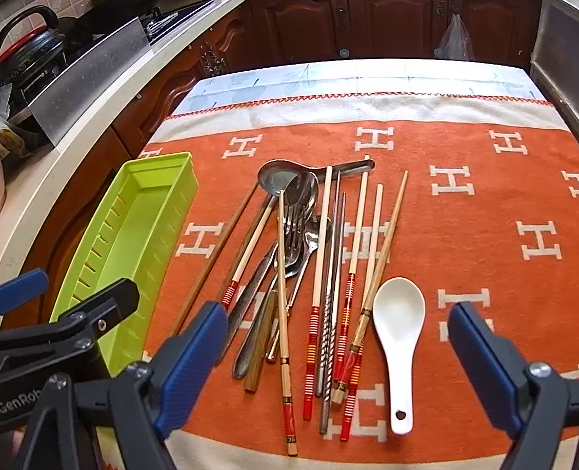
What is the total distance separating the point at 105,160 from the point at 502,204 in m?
0.595

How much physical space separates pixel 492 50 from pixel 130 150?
1227 mm

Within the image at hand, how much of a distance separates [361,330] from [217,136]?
34.5 centimetres

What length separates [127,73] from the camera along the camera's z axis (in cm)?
50.8

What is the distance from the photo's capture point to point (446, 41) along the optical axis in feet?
2.856

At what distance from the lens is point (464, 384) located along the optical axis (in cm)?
18.6

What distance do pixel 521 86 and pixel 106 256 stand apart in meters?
0.676

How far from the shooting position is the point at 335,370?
0.717ft

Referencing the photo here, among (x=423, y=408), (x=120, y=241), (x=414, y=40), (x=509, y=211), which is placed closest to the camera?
(x=423, y=408)

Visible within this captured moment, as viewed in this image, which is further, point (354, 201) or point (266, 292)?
point (354, 201)

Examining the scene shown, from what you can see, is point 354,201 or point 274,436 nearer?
point 274,436

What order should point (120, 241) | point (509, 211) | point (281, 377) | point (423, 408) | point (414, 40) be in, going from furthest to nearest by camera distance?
point (414, 40) > point (120, 241) > point (509, 211) > point (281, 377) > point (423, 408)

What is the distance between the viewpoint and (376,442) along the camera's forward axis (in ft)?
0.594

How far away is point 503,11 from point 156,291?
50.75 inches

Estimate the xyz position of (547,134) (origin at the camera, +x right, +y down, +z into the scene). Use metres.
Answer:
(0.343, -0.134, 0.299)

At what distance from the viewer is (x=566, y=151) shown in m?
0.275

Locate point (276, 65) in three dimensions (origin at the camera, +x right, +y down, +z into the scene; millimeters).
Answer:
(-71, -676, 1130)

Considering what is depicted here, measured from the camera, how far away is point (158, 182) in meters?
0.394

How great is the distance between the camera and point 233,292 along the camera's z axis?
280mm

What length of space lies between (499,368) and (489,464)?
16.6cm

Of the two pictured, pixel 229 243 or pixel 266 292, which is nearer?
pixel 266 292

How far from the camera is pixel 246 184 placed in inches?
14.23

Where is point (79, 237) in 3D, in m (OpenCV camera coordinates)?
(-0.353, 0.008, 0.439)
